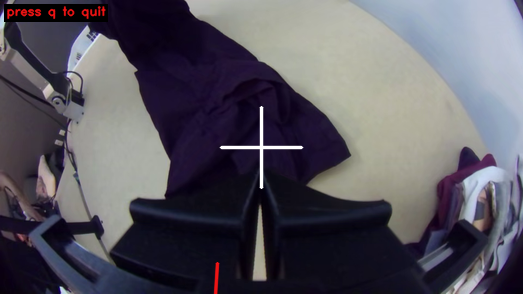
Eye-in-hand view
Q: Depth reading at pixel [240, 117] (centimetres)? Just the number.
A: 21.9
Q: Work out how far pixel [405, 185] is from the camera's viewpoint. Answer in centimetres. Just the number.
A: 19.7
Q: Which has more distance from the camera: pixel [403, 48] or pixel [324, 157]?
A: pixel [403, 48]
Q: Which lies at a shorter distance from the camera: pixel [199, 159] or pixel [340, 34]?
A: pixel [199, 159]
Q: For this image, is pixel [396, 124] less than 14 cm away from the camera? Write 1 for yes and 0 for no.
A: 0
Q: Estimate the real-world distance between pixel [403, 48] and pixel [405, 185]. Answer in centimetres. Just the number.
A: 24.2
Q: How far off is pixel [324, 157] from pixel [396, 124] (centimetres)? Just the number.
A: 12.8
